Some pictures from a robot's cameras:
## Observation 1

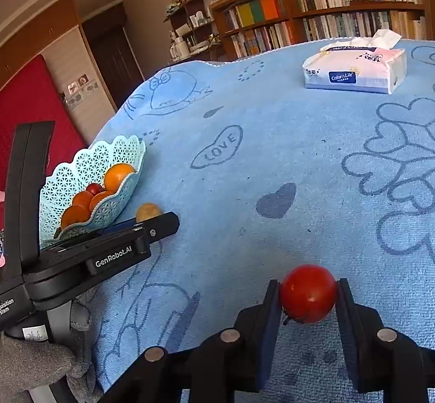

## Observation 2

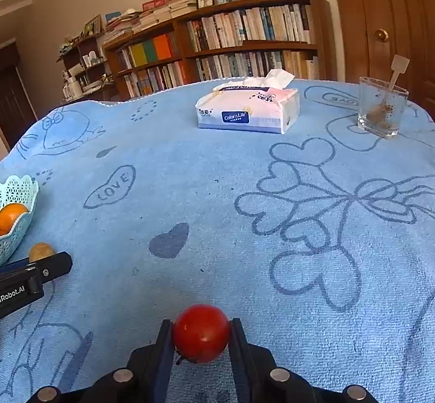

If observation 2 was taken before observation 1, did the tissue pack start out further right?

No

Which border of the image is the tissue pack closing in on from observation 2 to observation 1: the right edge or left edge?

Right edge

